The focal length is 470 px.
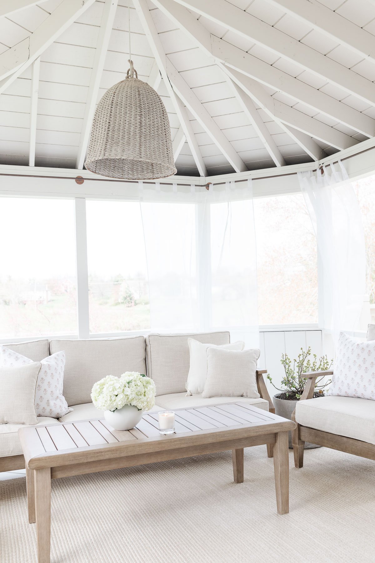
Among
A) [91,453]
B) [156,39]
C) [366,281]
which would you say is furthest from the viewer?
[366,281]

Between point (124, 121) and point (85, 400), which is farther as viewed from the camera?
point (85, 400)

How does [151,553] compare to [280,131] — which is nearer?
[151,553]

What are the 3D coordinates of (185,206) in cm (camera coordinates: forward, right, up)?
(486, -2, 78)

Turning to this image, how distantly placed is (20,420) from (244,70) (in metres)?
2.76

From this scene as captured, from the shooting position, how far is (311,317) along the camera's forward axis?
4.91m

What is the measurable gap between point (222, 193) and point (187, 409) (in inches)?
101

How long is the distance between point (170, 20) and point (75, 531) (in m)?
3.13

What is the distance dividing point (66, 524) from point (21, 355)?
124 cm

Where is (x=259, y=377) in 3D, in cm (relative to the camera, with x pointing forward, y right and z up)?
(365, 56, -74)

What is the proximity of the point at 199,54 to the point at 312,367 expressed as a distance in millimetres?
2565

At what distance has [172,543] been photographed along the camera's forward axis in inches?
90.0

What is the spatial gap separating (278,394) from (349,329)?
922 mm

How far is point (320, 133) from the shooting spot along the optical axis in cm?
402

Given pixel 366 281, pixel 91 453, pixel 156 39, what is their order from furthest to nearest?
pixel 366 281, pixel 156 39, pixel 91 453

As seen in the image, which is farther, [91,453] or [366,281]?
[366,281]

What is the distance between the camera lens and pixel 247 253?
15.6 ft

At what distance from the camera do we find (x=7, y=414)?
2893 millimetres

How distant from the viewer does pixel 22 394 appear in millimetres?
2947

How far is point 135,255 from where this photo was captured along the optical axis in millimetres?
4926

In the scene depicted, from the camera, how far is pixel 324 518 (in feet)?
8.12

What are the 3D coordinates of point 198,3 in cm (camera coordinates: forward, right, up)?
(271, 6, 160)

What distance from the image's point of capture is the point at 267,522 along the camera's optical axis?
8.06 feet
